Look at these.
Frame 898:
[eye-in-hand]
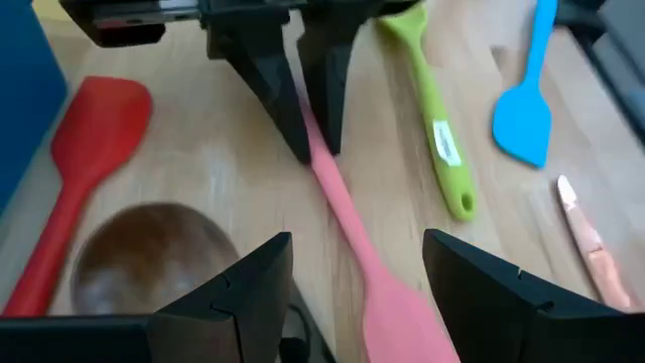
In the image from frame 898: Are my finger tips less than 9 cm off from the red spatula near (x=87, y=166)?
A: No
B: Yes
A

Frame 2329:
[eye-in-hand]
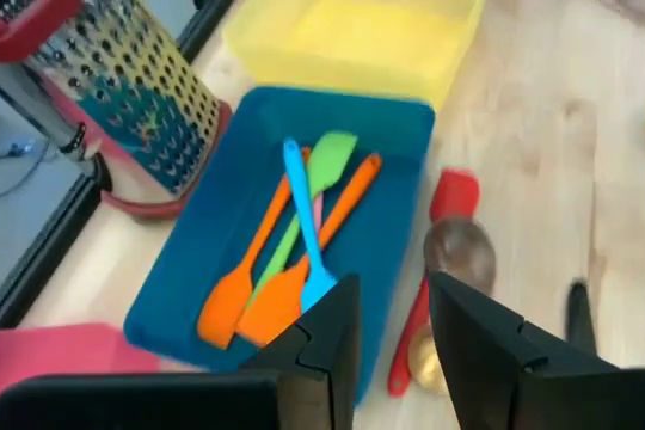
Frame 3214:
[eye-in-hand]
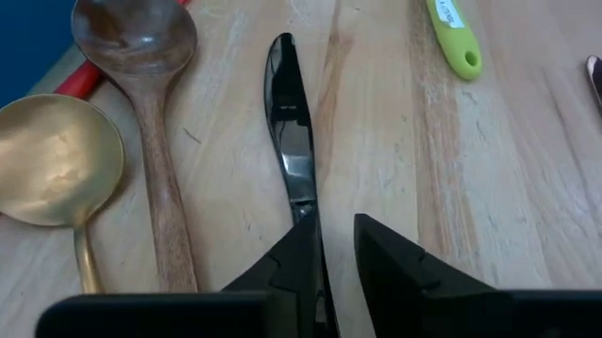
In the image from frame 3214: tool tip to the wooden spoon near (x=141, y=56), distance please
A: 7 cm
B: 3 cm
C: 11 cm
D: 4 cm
C

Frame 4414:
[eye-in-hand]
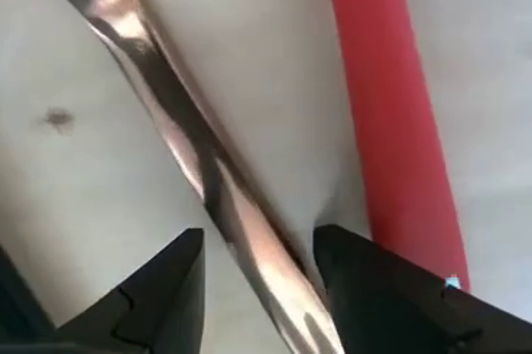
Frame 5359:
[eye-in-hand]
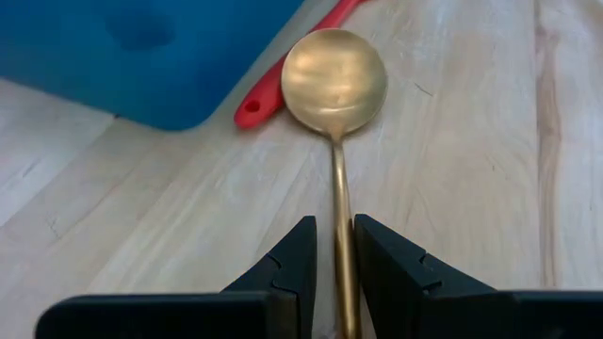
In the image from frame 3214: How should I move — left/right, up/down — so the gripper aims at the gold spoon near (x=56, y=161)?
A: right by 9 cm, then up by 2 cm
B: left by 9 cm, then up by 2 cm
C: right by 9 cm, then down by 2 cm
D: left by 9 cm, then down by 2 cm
B

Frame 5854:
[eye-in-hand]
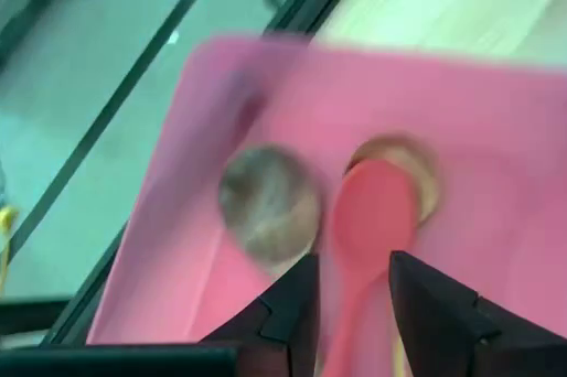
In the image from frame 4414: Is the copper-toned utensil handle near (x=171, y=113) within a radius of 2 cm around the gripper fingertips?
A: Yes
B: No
B

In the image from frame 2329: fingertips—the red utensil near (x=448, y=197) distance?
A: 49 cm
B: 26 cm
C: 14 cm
B

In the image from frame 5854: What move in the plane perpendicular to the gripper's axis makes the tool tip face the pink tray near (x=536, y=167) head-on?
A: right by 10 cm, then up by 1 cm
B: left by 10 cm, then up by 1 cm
A

